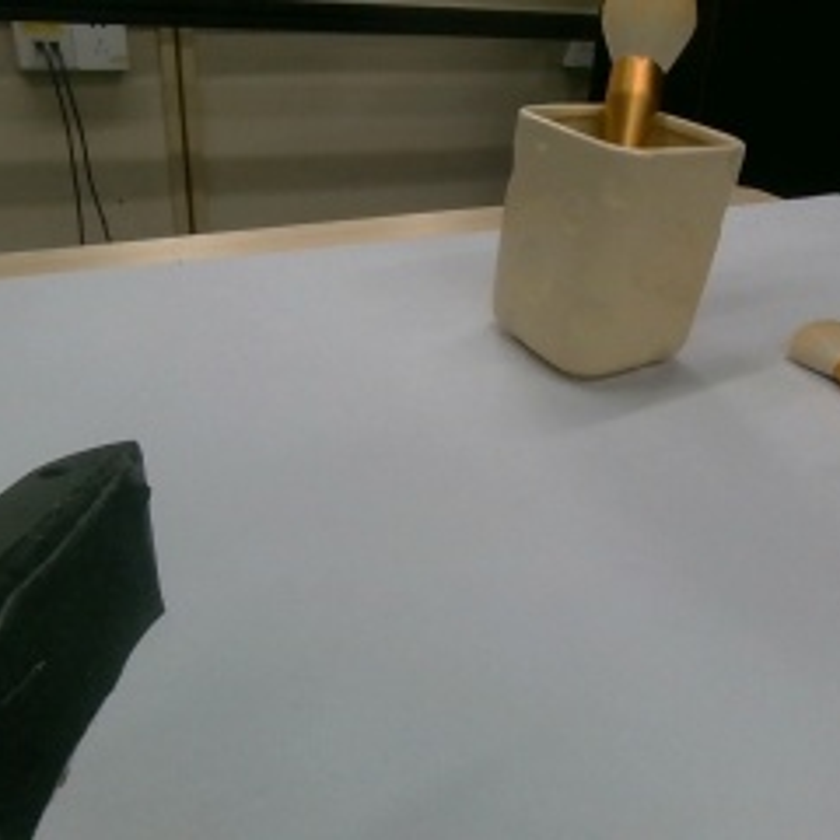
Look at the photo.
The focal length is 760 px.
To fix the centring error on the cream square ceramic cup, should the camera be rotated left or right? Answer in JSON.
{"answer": "right"}
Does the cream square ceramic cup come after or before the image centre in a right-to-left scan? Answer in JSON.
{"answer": "before"}
